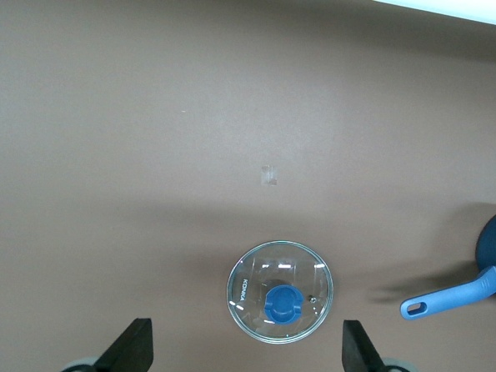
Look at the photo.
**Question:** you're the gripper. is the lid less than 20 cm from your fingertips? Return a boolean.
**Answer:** False

